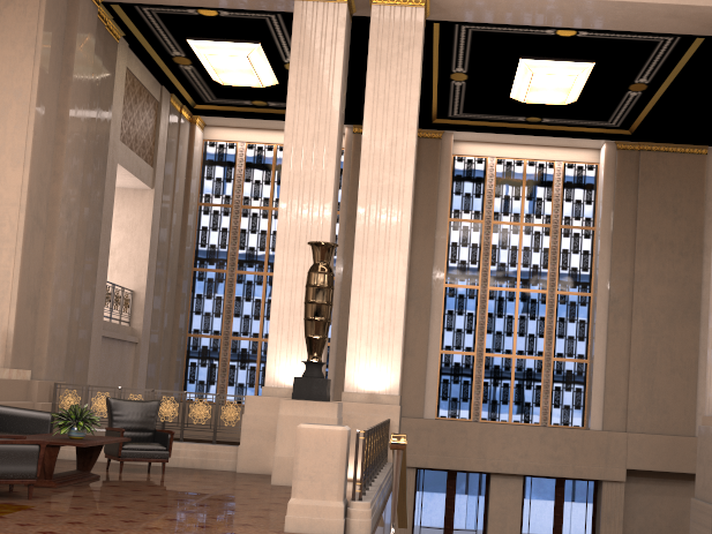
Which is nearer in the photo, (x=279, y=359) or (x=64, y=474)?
(x=64, y=474)

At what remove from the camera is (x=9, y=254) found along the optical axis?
12.7 meters

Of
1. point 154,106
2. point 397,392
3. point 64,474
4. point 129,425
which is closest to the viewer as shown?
point 64,474

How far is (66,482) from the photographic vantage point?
9.83 metres

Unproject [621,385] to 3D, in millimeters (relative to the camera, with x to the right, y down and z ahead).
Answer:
(5115, 2288, 19280)

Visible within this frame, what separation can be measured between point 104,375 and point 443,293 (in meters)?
7.11

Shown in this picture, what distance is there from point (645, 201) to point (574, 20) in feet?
21.8

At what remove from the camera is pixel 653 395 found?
19.2m

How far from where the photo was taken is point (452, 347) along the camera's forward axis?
2022 cm

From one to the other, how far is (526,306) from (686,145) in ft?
14.4

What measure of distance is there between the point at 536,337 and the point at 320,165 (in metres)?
8.37

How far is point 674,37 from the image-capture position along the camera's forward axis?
14668 millimetres

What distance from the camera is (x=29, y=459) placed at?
852 cm

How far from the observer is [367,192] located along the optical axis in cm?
1324

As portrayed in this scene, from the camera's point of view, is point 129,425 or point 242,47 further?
point 242,47

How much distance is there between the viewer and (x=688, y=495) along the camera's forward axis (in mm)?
19180

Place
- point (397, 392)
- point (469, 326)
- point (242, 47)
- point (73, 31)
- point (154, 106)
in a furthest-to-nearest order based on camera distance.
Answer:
1. point (469, 326)
2. point (154, 106)
3. point (242, 47)
4. point (73, 31)
5. point (397, 392)

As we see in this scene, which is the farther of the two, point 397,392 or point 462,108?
point 462,108

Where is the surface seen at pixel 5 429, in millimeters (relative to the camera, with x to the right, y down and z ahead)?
(-3794, 1769, 11137)

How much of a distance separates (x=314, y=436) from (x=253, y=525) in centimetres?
88

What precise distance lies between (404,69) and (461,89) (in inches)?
184

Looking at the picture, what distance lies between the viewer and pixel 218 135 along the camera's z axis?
21087 millimetres

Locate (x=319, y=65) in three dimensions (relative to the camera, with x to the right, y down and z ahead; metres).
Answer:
(-0.48, -2.64, 13.52)
